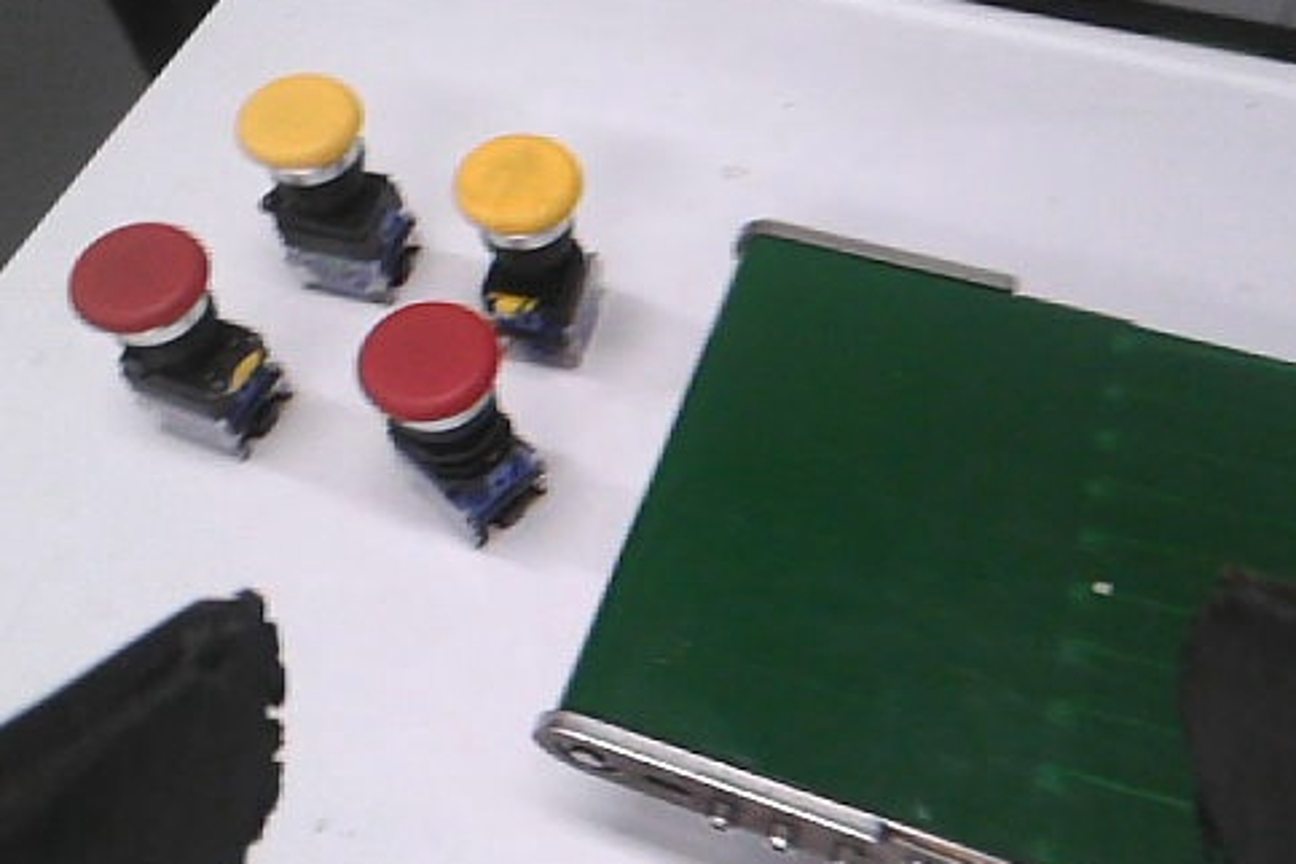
Suppose the red button seen at (143, 272) gets towed away from the green conveyor belt seen at (940, 519). Which side of the red button seen at (143, 272) is at the back, left or right?
=> right
If the column index for the yellow button seen at (304, 122) were accidentally copied from the green conveyor belt seen at (940, 519), would it be too large or too small, with columns numbered left to right?
=> too large
